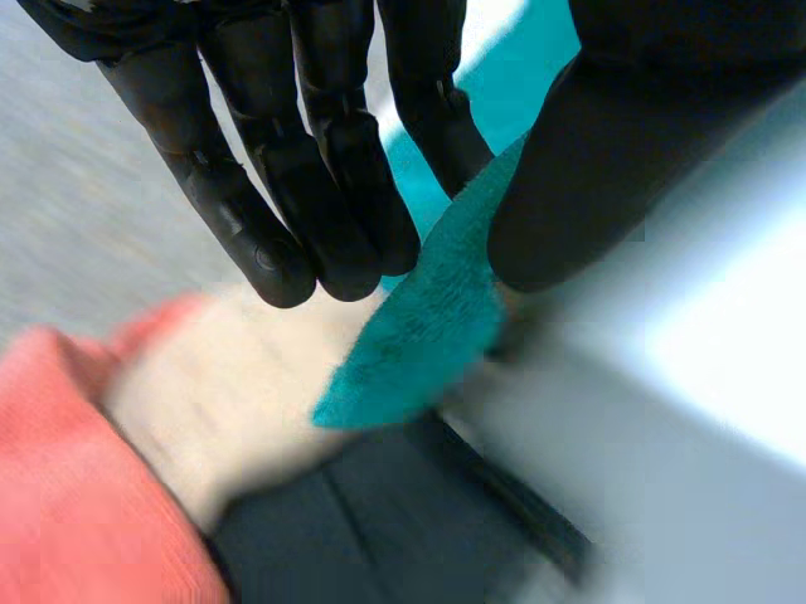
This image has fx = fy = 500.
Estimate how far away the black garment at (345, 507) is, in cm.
20.9
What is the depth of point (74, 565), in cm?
19.4
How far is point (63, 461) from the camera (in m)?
0.229
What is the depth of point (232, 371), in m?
0.249
